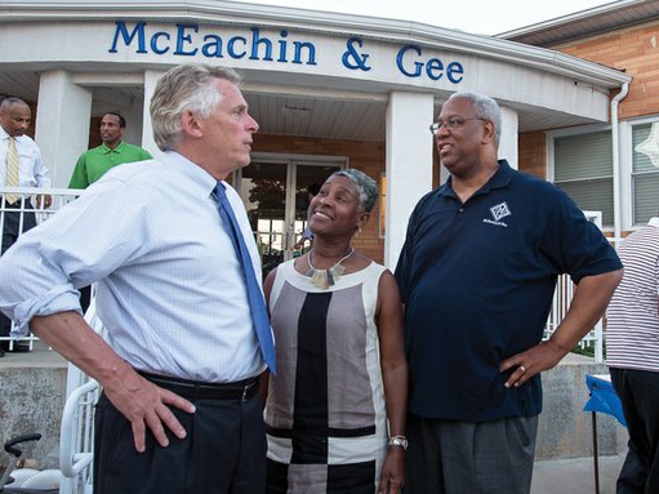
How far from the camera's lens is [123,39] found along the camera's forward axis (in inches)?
244

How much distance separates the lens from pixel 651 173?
8225 mm

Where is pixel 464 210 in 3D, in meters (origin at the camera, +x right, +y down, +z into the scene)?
(0.53, -0.14, 2.11)

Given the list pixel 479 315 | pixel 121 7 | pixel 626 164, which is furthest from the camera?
pixel 626 164

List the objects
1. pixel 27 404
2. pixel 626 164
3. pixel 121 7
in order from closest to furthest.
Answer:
pixel 27 404 → pixel 121 7 → pixel 626 164

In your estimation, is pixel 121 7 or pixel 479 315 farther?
pixel 121 7

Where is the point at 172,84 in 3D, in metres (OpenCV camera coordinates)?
(-0.48, -0.50, 1.63)

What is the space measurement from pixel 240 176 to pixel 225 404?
7.69m

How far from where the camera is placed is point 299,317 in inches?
82.3

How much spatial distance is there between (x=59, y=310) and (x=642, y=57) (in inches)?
368

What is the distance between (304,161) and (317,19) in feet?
9.50

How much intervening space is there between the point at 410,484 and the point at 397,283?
0.80m

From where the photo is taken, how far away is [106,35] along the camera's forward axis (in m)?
6.21

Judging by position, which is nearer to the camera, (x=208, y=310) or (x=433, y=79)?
(x=208, y=310)

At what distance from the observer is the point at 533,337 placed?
2.01 m

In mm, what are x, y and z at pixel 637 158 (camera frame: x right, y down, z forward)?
(4701, -1358, 8346)

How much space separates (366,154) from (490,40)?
2.72 m

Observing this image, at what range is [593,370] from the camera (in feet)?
16.6

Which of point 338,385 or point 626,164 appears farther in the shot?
point 626,164

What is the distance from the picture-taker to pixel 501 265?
1.96 metres

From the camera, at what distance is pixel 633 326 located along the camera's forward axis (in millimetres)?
3348

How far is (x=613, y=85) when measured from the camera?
27.3ft

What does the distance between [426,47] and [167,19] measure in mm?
3193
